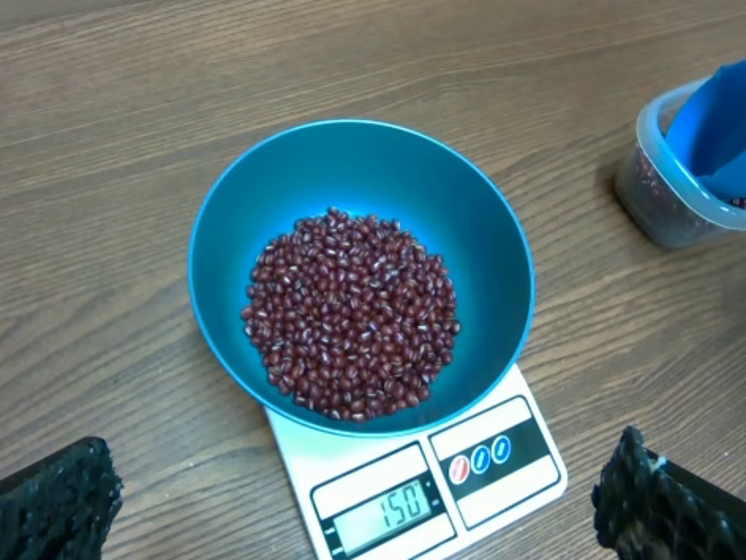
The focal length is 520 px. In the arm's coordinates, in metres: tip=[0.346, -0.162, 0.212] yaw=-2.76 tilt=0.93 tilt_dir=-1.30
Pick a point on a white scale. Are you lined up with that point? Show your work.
White scale: at (406, 497)
Going straight down, the gripper lands at: (308, 514)
Error right in the image ≈ 0.053 m
Error up in the image ≈ 0.010 m
Image right, in the arm's axes = (cos(yaw), sin(yaw)) = (cos(-2.76), sin(-2.76)) = (-0.928, -0.372)
Image up, in the arm's axes = (-sin(yaw), cos(yaw)) = (0.372, -0.928)
Move = error right × image right + error up × image up = 0.053 × (-0.928, -0.372) + 0.010 × (0.372, -0.928) = (-0.045, -0.029) m
Target = tip + move = (0.346, -0.162) + (-0.045, -0.029) = (0.301, -0.191) m
Distance to move = √((-0.045)² + (-0.029)²) = 0.054 m
Lined up (within 0.02 m)? 0.054 ≥ 0.02, so no
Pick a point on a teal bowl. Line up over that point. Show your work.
Teal bowl: at (364, 166)
Going straight down, the gripper lands at: (308, 514)
Error right in the image ≈ 0.018 m
Error up in the image ≈ 0.184 m
Image right, in the arm's axes = (cos(yaw), sin(yaw)) = (cos(-2.76), sin(-2.76)) = (-0.928, -0.372)
Image up, in the arm's axes = (-sin(yaw), cos(yaw)) = (0.372, -0.928)
Move = error right × image right + error up × image up = 0.018 × (-0.928, -0.372) + 0.184 × (0.372, -0.928) = (0.052, -0.177) m
Target = tip + move = (0.346, -0.162) + (0.052, -0.177) = (0.398, -0.339) m
Distance to move = √(0.052² + (-0.177)²) = 0.184 m
Lined up before the move (within 0.02 m)? 0.184 ≥ 0.02, so no
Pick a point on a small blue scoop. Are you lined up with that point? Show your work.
Small blue scoop: at (743, 132)
Going straight down, the gripper lands at: (308, 514)
Error right in the image ≈ 0.272 m
Error up in the image ≈ 0.235 m
Image right, in the arm's axes = (cos(yaw), sin(yaw)) = (cos(-2.76), sin(-2.76)) = (-0.928, -0.372)
Image up, in the arm's axes = (-sin(yaw), cos(yaw)) = (0.372, -0.928)
Move = error right × image right + error up × image up = 0.272 × (-0.928, -0.372) + 0.235 × (0.372, -0.928) = (-0.165, -0.319) m
Target = tip + move = (0.346, -0.162) + (-0.165, -0.319) = (0.181, -0.481) m
Distance to move = √((-0.165)² + (-0.319)²) = 0.359 m
Lined up (within 0.02 m)? 0.359 ≥ 0.02, so no
